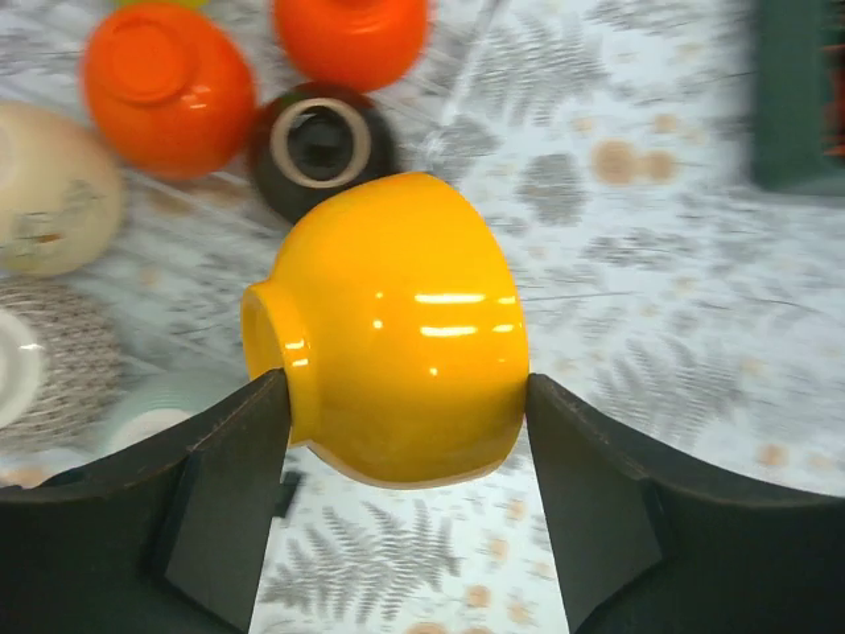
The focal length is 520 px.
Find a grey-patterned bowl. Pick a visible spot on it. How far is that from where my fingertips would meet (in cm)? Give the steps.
Where the fingertips would meet: at (407, 384), depth ≈ 14.9 cm
Grey-patterned bowl: at (60, 353), depth ≈ 30.3 cm
Forward = object depth - fingertip depth = 30.3 - 14.9 = 15.4 cm
Right of the fingertips ≈ -20.7 cm
Down from the fingertips ≈ 0.1 cm
Distance = sqrt(forward^2 + right^2 + down^2) = sqrt(15.4^2 + (-20.7)^2 + 0.1^2) = 25.8 cm
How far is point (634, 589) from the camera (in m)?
0.075
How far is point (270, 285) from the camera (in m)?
0.154
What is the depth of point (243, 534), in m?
0.111
